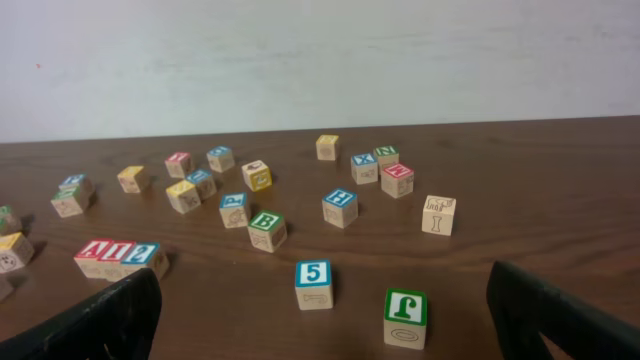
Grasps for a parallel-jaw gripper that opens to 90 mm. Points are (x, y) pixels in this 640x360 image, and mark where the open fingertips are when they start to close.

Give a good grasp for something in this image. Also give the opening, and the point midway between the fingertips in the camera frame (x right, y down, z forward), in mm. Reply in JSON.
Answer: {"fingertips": [[317, 159], [340, 148]], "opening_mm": 48, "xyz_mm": [20, -39, 513]}

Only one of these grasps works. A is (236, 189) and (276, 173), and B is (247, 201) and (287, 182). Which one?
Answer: A

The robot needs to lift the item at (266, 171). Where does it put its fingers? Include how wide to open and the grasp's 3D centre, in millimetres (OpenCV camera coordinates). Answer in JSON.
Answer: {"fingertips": [[233, 181], [283, 183]], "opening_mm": 78, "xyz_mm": [-84, 5, 465]}

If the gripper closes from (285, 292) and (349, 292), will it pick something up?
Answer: Yes

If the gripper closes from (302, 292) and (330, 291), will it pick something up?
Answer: No

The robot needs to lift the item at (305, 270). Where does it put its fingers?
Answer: [[287, 293], [346, 290]]

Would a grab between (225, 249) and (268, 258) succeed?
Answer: No

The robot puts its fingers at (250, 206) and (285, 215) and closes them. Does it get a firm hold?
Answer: No

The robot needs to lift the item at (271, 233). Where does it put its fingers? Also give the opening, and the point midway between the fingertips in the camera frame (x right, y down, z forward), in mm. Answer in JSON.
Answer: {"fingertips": [[243, 250], [294, 224]], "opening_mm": 64, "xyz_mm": [-52, 65, 361]}

